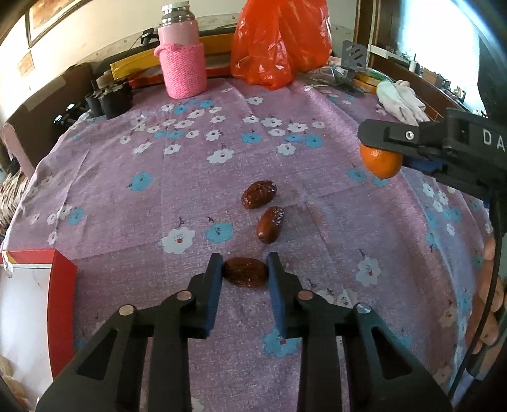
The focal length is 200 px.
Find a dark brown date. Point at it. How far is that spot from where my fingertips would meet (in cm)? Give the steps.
Where the fingertips would meet: pixel (243, 258), depth: about 13.1 cm
Dark brown date: pixel (261, 192), depth: about 14.9 cm
Forward = object depth - fingertip depth = 14.9 - 13.1 = 1.8 cm
Right of the fingertips: about 1.4 cm
Down from the fingertips: about -4.6 cm
Straight-line distance = sqrt(forward^2 + right^2 + down^2) = sqrt(1.8^2 + 1.4^2 + (-4.6)^2) = 5.1 cm
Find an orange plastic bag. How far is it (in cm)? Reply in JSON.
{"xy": [284, 49], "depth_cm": 25.0}
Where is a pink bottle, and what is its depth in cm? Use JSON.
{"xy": [180, 52], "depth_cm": 22.4}
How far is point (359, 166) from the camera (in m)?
0.18
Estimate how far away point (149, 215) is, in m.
0.15
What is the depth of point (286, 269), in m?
0.12
